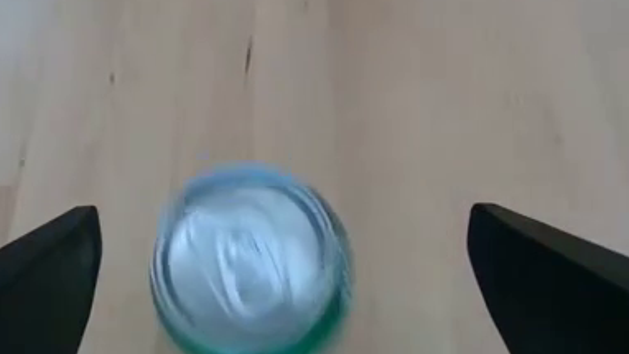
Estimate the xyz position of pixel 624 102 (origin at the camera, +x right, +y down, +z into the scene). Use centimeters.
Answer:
(16.1, -4.0, 30.4)

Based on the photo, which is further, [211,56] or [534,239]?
[211,56]

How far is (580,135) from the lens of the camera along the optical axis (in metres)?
0.297

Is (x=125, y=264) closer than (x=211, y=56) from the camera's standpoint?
Yes

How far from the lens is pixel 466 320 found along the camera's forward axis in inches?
10.38

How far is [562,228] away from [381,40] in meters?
0.140

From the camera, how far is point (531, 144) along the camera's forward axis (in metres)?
0.296

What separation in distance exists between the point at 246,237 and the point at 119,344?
0.146 m

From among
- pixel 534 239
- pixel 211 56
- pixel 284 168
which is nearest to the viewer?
pixel 534 239

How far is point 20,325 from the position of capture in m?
0.070

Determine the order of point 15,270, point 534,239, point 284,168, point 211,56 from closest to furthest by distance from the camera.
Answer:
point 15,270 < point 534,239 < point 284,168 < point 211,56

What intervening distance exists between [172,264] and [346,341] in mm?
128

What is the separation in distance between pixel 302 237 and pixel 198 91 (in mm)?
185

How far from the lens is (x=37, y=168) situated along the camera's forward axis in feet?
0.987

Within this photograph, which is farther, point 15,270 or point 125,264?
point 125,264

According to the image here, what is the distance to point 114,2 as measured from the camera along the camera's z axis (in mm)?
349

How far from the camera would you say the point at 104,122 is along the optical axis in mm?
312

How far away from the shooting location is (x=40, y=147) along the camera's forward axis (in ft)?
1.007

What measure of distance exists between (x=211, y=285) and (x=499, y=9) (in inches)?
10.26

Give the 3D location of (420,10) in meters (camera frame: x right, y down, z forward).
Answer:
(0.064, -0.102, 0.333)

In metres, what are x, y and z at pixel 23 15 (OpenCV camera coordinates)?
(-0.206, -0.114, 0.348)

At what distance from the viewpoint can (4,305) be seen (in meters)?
0.065

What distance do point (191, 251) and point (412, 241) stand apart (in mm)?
147
